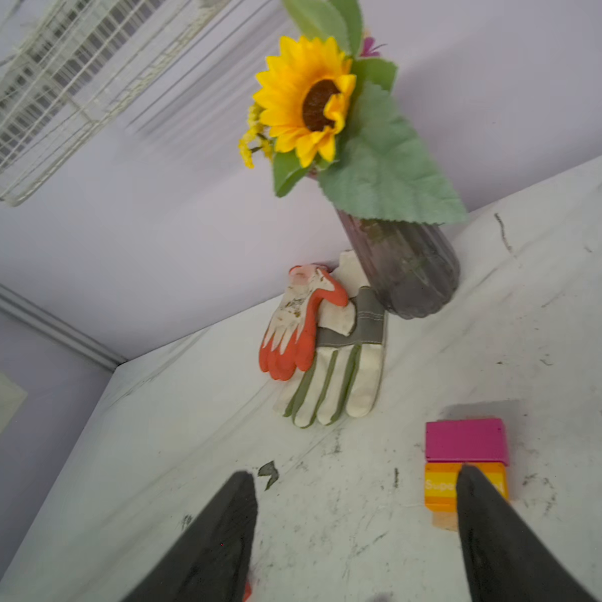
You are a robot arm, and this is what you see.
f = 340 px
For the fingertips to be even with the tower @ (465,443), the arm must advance 4.7 in.
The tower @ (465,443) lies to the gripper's right.
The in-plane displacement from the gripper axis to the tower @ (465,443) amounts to 3.6 in right and 5.0 in down.
